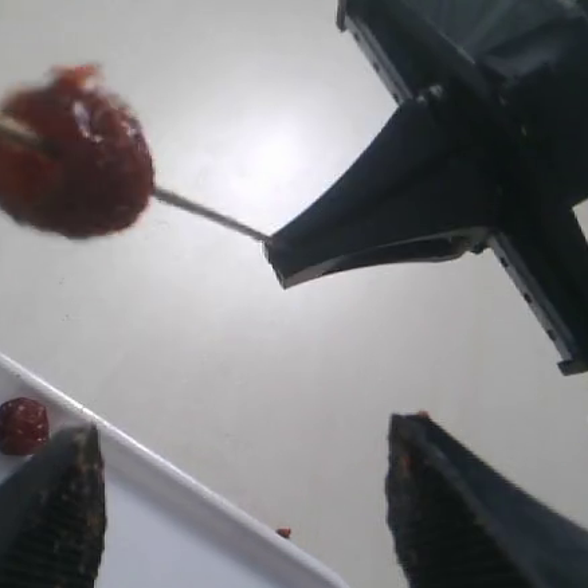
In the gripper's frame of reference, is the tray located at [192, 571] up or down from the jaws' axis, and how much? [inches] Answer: You'd move 6.5 inches down.
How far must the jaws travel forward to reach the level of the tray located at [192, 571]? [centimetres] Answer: The tray located at [192, 571] is 14.9 centimetres ahead.
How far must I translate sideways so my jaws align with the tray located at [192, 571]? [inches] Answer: Estimate: 0.8 inches left.
